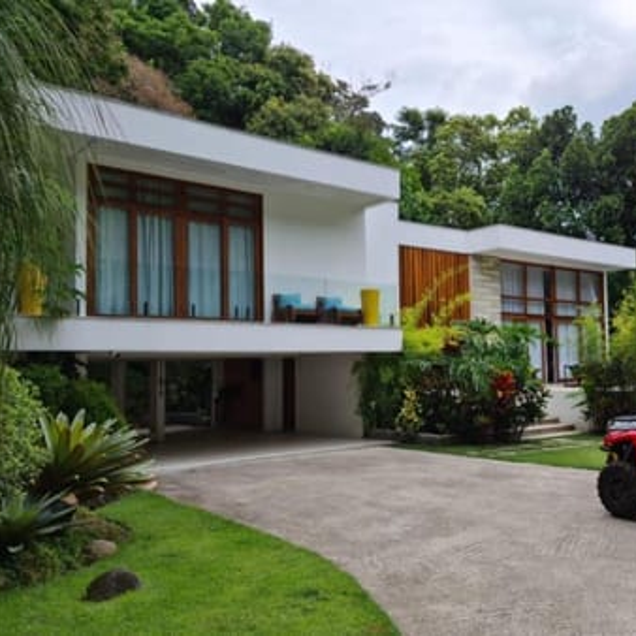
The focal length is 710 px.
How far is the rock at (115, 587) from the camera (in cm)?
479.3
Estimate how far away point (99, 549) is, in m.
5.746
